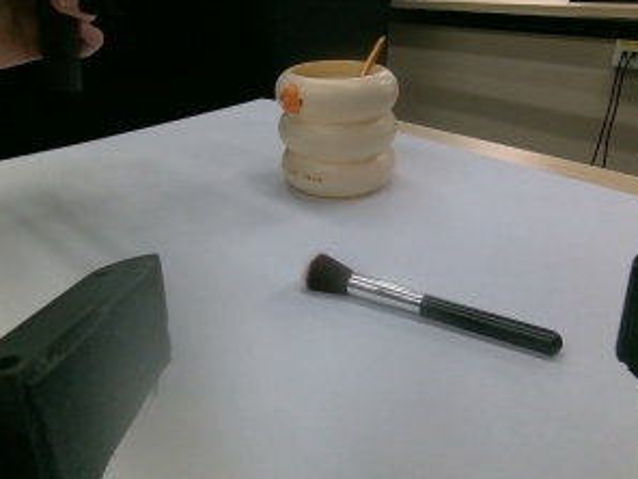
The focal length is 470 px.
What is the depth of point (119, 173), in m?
0.458
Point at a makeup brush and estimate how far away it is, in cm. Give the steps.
Location: (333, 277)
Edges: (310, 270), (561, 339)
Apparent span = sqrt((561 - 310)^2 + (339 - 270)^2) = 260 px
Physical span ≈ 14.3 cm
Depth = focal length * physical span / apparent span = 470 * 14.3 / 260 = 25.9 cm
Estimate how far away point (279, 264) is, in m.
0.315
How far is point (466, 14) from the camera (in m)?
1.170
